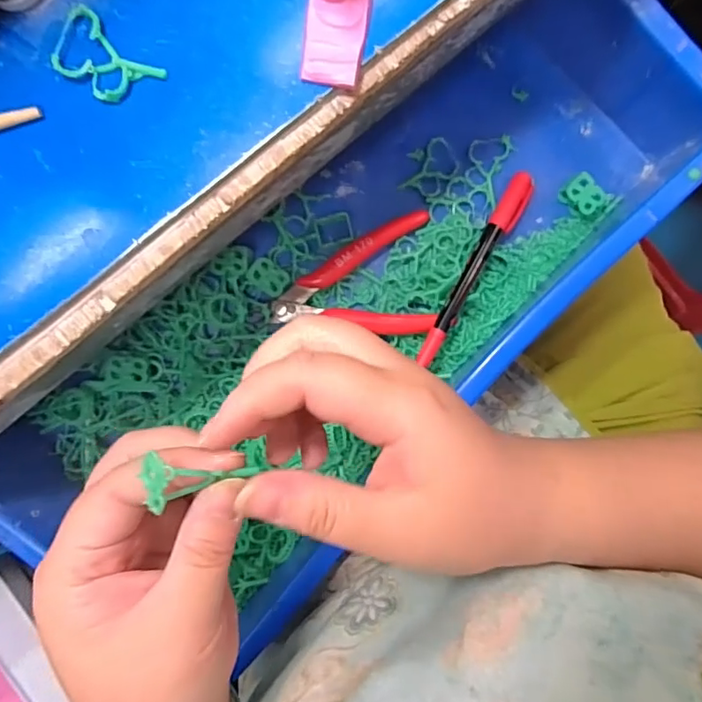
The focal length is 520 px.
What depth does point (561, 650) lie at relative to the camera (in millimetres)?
178

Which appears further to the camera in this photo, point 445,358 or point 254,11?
point 445,358

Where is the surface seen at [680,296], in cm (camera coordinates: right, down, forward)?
(51.0, -8.4, 77.9)

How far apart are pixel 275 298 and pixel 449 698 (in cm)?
23.1

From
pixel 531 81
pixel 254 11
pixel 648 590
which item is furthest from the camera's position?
pixel 531 81

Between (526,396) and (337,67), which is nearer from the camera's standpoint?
(337,67)

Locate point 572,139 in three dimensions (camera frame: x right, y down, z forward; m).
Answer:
(0.144, -0.135, 0.334)

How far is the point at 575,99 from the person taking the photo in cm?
33.0

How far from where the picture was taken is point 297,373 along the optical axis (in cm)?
16.2

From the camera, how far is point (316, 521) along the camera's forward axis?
0.521 ft

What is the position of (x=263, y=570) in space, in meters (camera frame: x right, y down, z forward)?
(-0.056, 0.143, 0.340)

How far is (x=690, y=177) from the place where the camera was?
0.853 ft

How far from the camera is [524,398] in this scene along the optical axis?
36.7 centimetres

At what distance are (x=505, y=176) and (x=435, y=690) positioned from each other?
0.29 meters

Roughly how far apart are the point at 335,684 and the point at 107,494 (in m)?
0.14

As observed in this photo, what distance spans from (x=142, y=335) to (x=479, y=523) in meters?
0.25

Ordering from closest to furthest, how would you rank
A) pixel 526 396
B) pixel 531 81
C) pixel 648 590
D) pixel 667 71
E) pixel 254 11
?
pixel 648 590
pixel 254 11
pixel 667 71
pixel 531 81
pixel 526 396

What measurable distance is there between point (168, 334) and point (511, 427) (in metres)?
0.23

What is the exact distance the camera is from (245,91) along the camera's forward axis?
20.9cm

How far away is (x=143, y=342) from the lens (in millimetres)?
342

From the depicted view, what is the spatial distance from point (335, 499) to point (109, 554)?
78 millimetres

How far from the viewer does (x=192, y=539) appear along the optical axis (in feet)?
0.56

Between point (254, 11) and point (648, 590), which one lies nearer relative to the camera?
point (648, 590)
